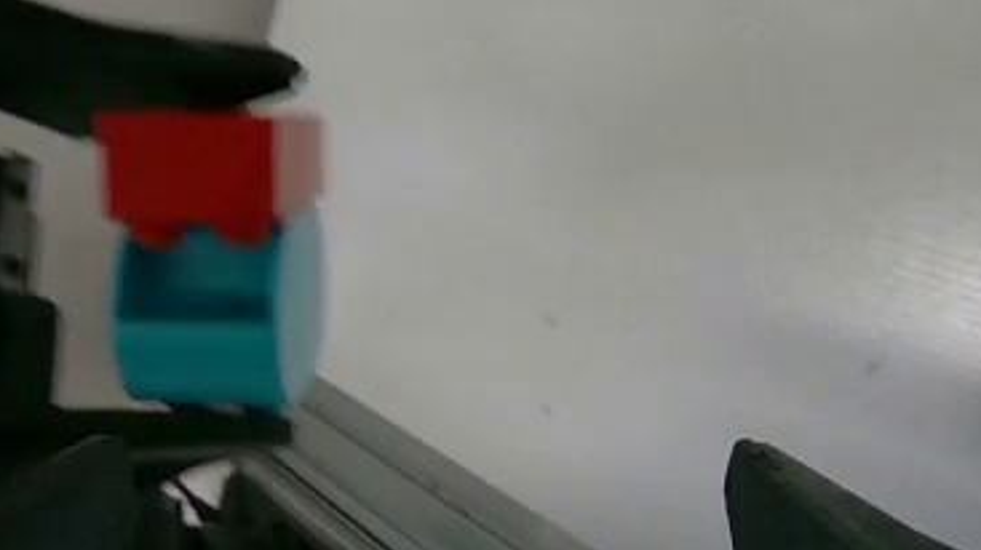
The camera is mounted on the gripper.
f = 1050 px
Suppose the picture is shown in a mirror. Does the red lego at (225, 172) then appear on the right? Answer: yes
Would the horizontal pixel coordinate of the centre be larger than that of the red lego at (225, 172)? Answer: yes
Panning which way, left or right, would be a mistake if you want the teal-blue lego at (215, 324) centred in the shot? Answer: right
